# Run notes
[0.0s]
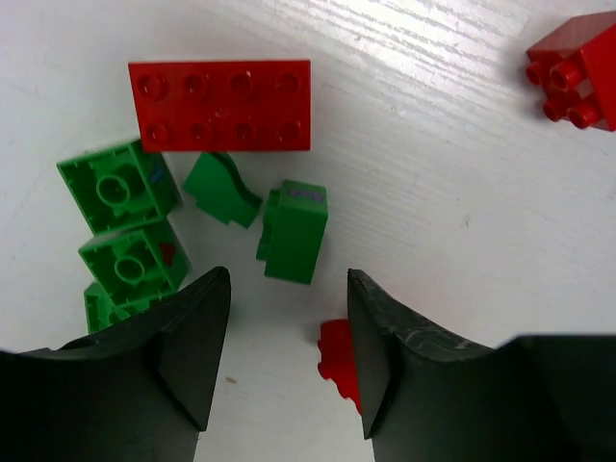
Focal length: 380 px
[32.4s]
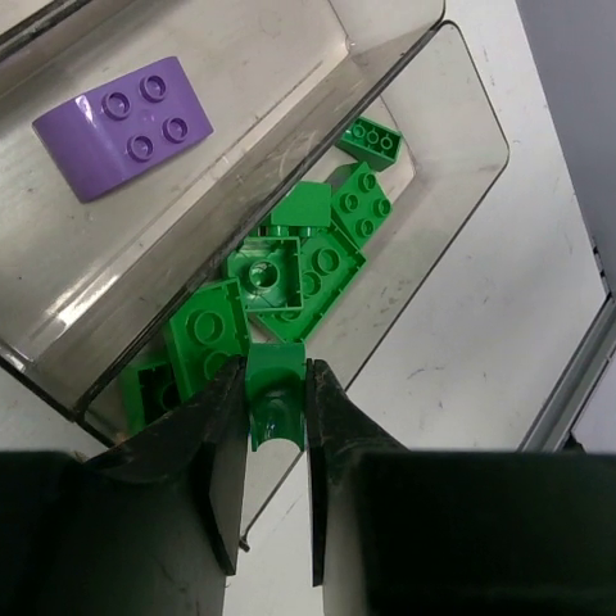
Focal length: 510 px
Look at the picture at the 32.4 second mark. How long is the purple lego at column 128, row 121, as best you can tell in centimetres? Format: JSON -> {"result_cm": 5.8}
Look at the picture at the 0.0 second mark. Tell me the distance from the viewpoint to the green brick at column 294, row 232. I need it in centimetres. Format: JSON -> {"result_cm": 14.4}
